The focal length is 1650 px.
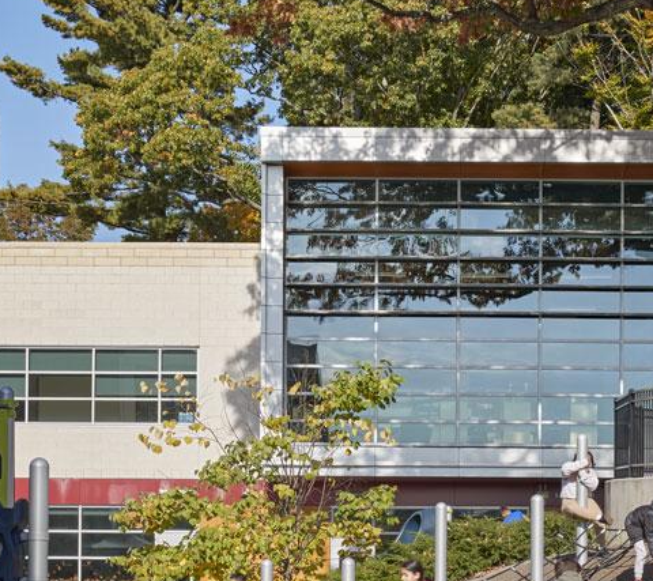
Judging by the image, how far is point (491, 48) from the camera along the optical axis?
4762cm

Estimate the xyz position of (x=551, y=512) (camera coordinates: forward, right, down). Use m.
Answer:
(27.49, 3.76, 3.71)

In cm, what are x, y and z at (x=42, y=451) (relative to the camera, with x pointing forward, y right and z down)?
(3764, -638, 362)

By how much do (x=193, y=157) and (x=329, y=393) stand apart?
25.3 meters

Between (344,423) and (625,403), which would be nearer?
(625,403)

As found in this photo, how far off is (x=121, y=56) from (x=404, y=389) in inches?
995

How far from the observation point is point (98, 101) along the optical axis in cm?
5212

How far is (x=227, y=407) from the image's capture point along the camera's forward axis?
3748 cm

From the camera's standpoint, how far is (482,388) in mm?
34722

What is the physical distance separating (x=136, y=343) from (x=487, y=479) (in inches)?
348

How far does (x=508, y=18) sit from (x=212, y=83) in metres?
30.3

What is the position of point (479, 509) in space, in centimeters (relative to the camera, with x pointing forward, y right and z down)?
(3423, 318, 455)

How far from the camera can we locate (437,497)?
1368 inches

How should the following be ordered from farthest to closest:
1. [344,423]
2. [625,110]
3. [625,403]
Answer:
1. [625,110]
2. [344,423]
3. [625,403]

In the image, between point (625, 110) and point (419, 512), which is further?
point (625, 110)

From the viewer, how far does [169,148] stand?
49.8 metres

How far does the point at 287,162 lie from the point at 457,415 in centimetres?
637

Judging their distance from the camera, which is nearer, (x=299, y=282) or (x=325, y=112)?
(x=299, y=282)

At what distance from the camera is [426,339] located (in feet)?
114

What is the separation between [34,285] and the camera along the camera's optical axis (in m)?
38.0

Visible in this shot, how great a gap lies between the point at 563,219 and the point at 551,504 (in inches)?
235

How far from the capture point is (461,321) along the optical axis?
3490 cm

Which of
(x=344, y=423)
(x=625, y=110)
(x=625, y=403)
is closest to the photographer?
(x=625, y=403)
